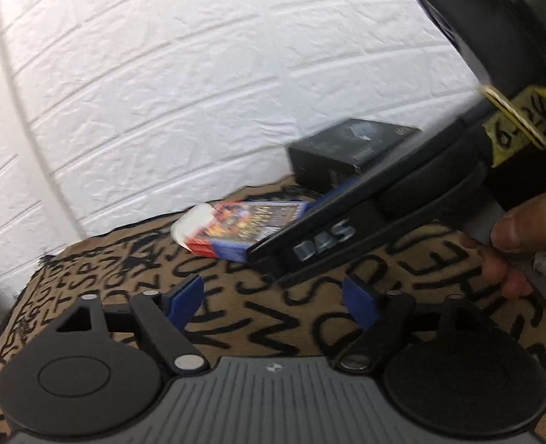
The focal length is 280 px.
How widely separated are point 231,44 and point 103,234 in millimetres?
272

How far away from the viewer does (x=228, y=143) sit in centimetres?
30.3

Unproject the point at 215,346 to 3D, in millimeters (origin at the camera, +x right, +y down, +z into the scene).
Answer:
(-32, 70, 148)

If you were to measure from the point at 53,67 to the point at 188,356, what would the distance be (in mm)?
338

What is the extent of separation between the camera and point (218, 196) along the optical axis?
0.328m

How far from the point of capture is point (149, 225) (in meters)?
0.305

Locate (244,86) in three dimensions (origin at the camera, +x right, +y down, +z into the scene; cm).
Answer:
(-3.0, -14.2, 27.5)

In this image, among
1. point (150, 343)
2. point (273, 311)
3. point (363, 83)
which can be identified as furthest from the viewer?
point (363, 83)

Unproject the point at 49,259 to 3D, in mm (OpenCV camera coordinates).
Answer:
(-315, 55, 311)

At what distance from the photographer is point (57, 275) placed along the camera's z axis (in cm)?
26.7

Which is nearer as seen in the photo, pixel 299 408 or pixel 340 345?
pixel 299 408

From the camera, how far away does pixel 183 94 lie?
26.7 cm

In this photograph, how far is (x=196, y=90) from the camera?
267mm

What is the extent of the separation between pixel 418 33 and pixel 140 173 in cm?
38.2

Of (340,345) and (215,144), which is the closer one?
(340,345)

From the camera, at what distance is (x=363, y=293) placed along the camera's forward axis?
0.108 meters

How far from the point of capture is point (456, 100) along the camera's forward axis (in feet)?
1.048

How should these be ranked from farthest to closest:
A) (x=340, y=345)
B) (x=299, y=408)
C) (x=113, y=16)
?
(x=113, y=16)
(x=340, y=345)
(x=299, y=408)

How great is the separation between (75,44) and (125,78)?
8.0 cm

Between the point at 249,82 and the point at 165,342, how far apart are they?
272 mm

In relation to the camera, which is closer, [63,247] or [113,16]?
[113,16]

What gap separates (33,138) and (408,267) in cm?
40.0

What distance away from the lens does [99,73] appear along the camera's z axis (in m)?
0.233
